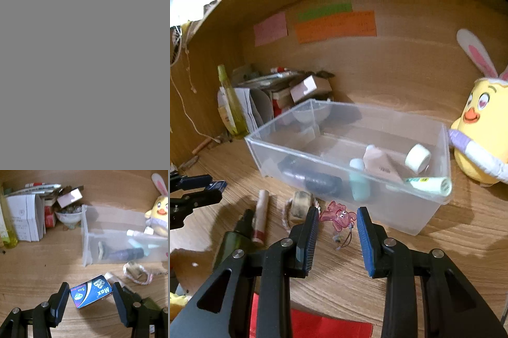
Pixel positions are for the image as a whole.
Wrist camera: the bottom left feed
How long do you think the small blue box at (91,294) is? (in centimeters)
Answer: Around 4.7 centimeters, longest side.
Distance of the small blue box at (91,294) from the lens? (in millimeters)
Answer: I'd estimate 113 millimeters.
